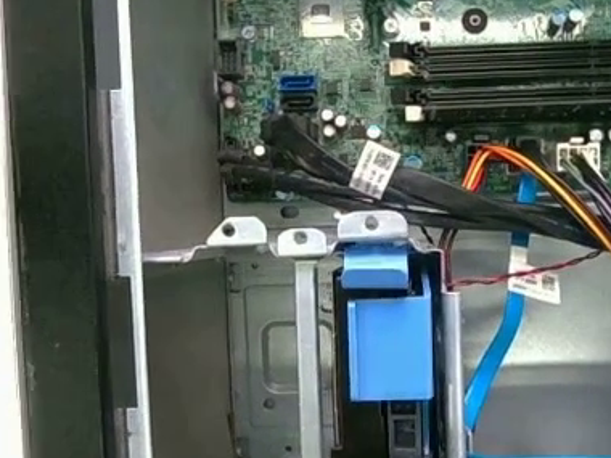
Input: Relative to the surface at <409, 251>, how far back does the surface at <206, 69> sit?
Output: 12.6 cm.
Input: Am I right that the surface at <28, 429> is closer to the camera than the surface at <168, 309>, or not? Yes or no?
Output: Yes.
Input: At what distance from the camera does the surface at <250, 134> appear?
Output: 30.4 cm.
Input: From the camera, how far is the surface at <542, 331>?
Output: 30.3 cm.
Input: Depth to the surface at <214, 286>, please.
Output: 30.1 cm.
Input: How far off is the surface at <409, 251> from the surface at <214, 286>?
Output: 15.9 cm.
